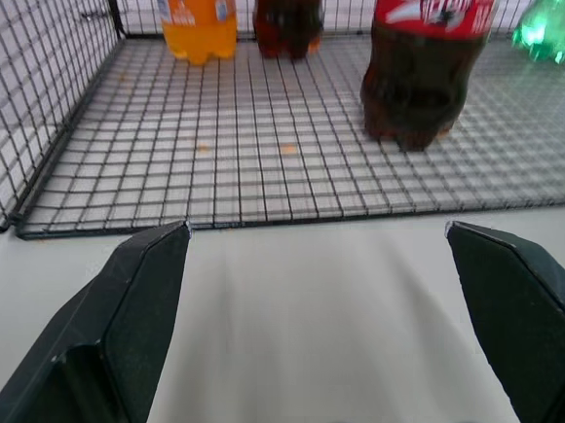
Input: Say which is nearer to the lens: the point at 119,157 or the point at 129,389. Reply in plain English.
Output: It's the point at 129,389.
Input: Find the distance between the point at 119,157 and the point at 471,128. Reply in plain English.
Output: That's roughly 23.2 centimeters.
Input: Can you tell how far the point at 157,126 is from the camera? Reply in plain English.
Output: 26.0 centimeters, roughly.
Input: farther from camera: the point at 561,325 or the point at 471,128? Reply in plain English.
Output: The point at 471,128 lies farther out.
